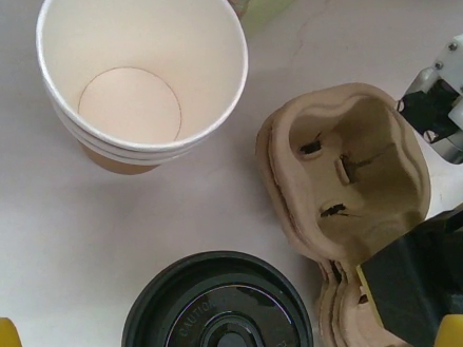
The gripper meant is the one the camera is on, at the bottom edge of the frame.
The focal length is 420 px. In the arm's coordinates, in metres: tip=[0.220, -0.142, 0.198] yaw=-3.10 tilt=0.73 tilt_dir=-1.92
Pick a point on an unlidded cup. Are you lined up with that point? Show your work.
Unlidded cup: at (142, 47)
Where the gripper would land if lowered straight down: (162, 311)
Gap right in the picture ≈ -0.006 m
Gap up in the picture ≈ 0.143 m
Picture right, in the arm's axes = (cos(yaw), sin(yaw)) = (cos(-3.10), sin(-3.10)) = (-0.999, -0.042)
Picture up, in the arm's axes = (-sin(yaw), cos(yaw)) = (0.042, -0.999)
Move = gap right × picture right + gap up × picture up = -0.006 × (-0.999, -0.042) + 0.143 × (0.042, -0.999) = (0.012, -0.143) m
Target = tip + move = (0.220, -0.142) + (0.012, -0.143) = (0.232, -0.285) m
Distance to move = √(0.012² + (-0.143)²) = 0.144 m
Lined up (within 0.02 m)? 0.144 ≥ 0.02, so no
